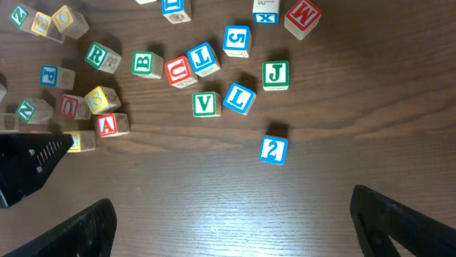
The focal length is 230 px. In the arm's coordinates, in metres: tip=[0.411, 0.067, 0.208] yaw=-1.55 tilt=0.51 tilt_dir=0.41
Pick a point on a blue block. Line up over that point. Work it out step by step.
Blue block: at (274, 145)
Spot straight below the gripper: (260, 160)
Gap right in the image ≈ 0.018 m
Gap up in the image ≈ 0.022 m
Image right, in the arm's axes = (cos(yaw), sin(yaw)) = (cos(-1.55), sin(-1.55)) = (0.021, -1.000)
Image up, in the arm's axes = (-sin(yaw), cos(yaw)) = (1.000, 0.021)
Move = gap right × image right + gap up × image up = 0.018 × (0.021, -1.000) + 0.022 × (1.000, 0.021) = (0.022, -0.018) m
New position = tip + move = (0.411, 0.067) + (0.022, -0.018) = (0.433, 0.049) m
Distance to move = √(0.022² + (-0.018)²) = 0.028 m
Already lined up (within 0.02 m)? 0.028 ≥ 0.02, so no
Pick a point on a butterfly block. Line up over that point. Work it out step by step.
Butterfly block: at (103, 58)
Spot straight below the gripper: (260, 160)
Gap right in the image ≈ -0.213 m
Gap up in the image ≈ 0.138 m
Image right, in the arm's axes = (cos(yaw), sin(yaw)) = (cos(-1.55), sin(-1.55)) = (0.021, -1.000)
Image up, in the arm's axes = (-sin(yaw), cos(yaw)) = (1.000, 0.021)
Move = gap right × image right + gap up × image up = -0.213 × (0.021, -1.000) + 0.138 × (1.000, 0.021) = (0.134, 0.216) m
New position = tip + move = (0.411, 0.067) + (0.134, 0.216) = (0.545, 0.283) m
Distance to move = √(0.134² + 0.216²) = 0.254 m
Already lined up (within 0.02 m)? 0.254 ≥ 0.02, so no
